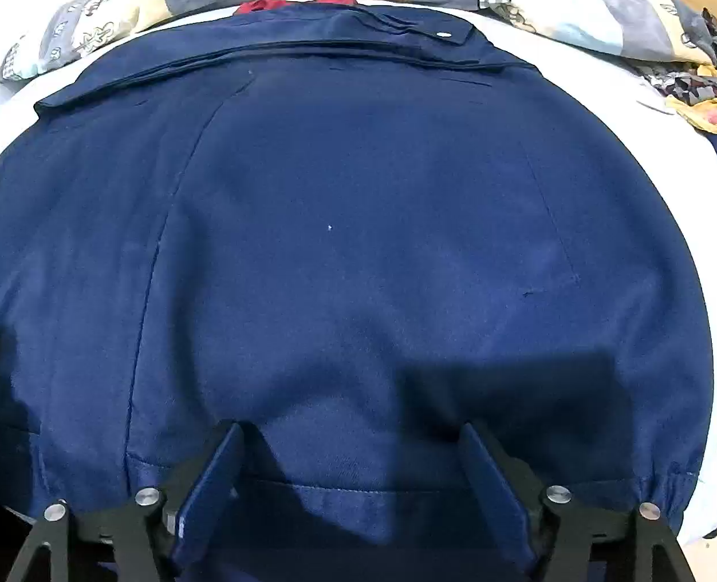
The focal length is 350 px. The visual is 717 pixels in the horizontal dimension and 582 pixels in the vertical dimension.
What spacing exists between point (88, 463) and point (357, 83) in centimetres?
24.9

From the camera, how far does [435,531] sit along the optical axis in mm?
86

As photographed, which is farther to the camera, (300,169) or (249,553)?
(300,169)

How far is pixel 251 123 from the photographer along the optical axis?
0.573ft

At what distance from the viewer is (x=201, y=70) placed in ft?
0.804

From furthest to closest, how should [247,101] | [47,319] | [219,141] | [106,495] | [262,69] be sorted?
[262,69], [247,101], [219,141], [47,319], [106,495]

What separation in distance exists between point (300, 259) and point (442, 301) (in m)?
0.052

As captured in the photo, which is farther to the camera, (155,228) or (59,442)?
(155,228)

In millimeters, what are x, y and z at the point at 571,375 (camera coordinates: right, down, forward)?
(76, 28, 105)

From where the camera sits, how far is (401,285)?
0.121 meters

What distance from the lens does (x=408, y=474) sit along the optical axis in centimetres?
9.2

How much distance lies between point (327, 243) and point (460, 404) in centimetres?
7.3

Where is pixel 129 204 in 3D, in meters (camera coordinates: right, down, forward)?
(-0.111, -0.046, 0.143)

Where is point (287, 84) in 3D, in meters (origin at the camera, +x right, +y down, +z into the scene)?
(-0.046, -0.142, 0.208)

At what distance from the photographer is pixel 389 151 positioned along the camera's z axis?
155mm

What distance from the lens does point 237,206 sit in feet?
0.453

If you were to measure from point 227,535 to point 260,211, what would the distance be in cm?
11.9

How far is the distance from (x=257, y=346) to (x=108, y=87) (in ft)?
1.099

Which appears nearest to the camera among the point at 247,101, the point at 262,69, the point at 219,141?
the point at 219,141

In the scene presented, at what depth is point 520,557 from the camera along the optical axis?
5.5 cm

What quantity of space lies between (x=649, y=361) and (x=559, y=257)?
0.194 ft

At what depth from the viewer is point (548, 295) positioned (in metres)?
0.121

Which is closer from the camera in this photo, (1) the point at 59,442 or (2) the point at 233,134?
(1) the point at 59,442
